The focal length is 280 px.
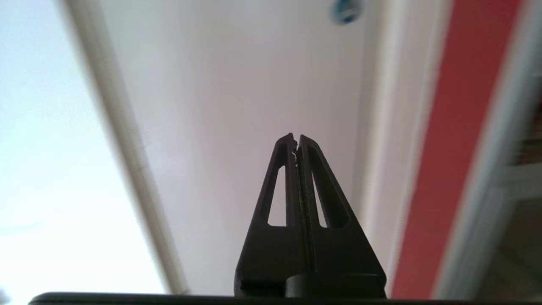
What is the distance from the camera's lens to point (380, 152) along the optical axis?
65.3cm

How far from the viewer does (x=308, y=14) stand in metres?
0.53

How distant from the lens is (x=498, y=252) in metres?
0.56

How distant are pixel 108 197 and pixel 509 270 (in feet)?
2.96

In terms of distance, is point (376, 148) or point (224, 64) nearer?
point (224, 64)

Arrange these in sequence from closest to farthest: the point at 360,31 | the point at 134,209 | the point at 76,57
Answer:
the point at 76,57 < the point at 360,31 < the point at 134,209

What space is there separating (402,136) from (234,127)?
38.1cm

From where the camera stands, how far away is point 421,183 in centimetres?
64.5

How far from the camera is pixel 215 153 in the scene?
0.63 metres

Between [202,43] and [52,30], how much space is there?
0.806ft

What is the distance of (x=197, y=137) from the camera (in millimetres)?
605

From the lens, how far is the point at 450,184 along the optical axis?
0.55 metres

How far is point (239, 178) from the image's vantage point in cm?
66.4

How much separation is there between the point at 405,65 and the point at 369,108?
0.373 feet

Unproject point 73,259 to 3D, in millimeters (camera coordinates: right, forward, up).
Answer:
(-489, 677, -264)

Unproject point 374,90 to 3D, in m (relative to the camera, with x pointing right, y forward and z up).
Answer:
(0.229, 0.608, 0.141)

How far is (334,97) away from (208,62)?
0.901 feet

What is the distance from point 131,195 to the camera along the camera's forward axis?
61.4 centimetres

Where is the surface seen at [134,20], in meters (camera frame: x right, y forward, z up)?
(-0.245, 0.493, 0.239)

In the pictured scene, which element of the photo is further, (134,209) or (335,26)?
(134,209)

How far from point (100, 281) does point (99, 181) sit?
319mm

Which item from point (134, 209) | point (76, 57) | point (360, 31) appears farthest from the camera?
point (134, 209)
